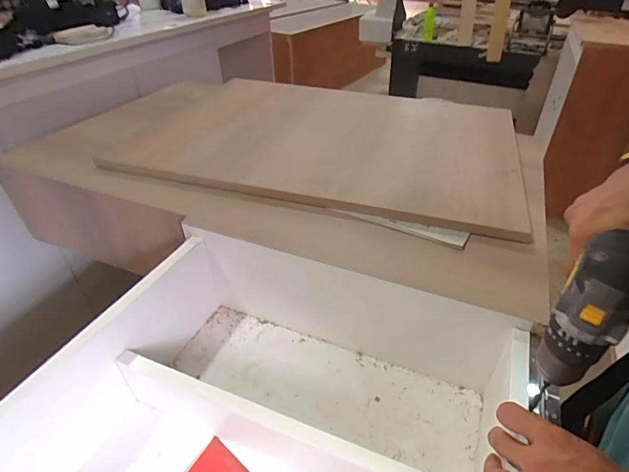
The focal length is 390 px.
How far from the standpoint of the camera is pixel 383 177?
705 millimetres

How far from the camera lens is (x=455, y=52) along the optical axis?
7.443ft

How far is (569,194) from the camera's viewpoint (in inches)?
64.04

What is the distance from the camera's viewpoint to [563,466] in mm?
298

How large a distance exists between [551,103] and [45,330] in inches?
97.33

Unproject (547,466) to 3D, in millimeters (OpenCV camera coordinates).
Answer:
(192, 189, 302)

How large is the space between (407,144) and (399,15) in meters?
2.158

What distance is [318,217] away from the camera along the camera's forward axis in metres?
0.655

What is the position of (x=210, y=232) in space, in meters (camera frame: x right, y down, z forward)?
(-0.165, -0.006, 0.640)

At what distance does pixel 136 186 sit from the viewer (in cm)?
73.5

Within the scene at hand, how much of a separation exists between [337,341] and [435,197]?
0.299m

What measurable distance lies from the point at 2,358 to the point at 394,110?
115.6 centimetres

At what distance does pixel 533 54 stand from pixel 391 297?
2.263 metres

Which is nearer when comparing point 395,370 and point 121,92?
point 395,370

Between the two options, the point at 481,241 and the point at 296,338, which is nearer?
the point at 481,241

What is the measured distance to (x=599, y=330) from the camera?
0.281m

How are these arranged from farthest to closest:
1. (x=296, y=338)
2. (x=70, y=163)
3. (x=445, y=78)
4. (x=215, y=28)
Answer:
(x=445, y=78)
(x=215, y=28)
(x=70, y=163)
(x=296, y=338)

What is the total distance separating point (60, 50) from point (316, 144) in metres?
0.647

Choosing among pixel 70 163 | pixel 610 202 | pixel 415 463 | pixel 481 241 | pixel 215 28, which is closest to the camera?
pixel 610 202

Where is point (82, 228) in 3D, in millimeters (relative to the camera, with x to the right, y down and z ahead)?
(-466, -16, 831)

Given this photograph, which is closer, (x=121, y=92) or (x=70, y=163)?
(x=70, y=163)

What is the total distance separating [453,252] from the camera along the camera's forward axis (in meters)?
0.571

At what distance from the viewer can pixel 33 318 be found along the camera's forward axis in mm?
1076
